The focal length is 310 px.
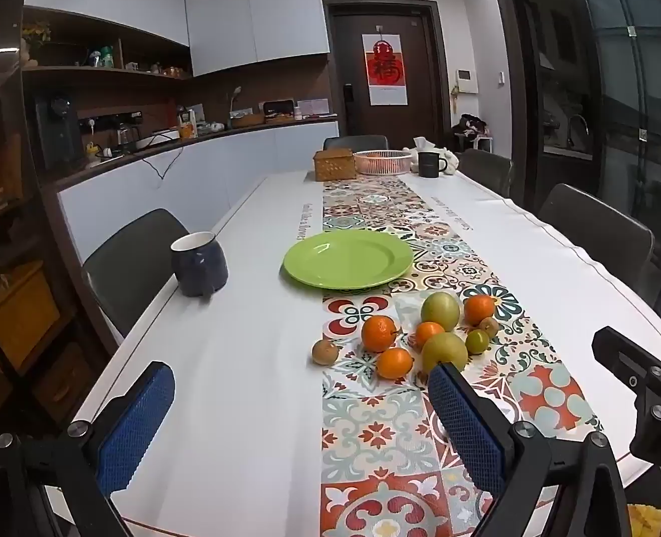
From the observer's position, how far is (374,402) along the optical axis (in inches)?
10.88

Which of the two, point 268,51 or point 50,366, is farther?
point 268,51

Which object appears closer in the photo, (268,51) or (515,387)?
(515,387)

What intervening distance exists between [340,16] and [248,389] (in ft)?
9.283

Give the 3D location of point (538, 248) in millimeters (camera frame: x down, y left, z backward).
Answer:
(-44, -438, -539)

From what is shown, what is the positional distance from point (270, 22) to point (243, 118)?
784mm

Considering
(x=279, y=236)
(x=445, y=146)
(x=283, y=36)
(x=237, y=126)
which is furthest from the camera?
(x=445, y=146)

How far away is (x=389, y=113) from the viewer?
239.1 centimetres

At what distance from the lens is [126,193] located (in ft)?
3.333

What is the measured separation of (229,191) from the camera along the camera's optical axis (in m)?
2.195

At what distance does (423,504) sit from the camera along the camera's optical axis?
17.7 centimetres

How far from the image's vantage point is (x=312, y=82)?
82.85 inches

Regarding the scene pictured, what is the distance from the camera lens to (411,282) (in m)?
0.467

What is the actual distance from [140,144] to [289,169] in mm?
1109

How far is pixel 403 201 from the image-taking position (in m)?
0.837

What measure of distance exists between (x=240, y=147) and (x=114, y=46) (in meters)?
1.199

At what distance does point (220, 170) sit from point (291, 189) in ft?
4.019

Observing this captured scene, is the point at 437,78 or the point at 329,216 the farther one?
the point at 437,78

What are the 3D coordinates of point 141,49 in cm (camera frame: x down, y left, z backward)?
(-146.7, 118.9, -135.0)

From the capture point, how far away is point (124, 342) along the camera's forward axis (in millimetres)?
366

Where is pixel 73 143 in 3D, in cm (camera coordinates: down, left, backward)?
(-61.1, 118.4, -98.1)

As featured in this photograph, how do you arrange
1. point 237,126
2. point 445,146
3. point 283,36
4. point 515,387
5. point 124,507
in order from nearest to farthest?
point 124,507 → point 515,387 → point 283,36 → point 237,126 → point 445,146

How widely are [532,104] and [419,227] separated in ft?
6.040
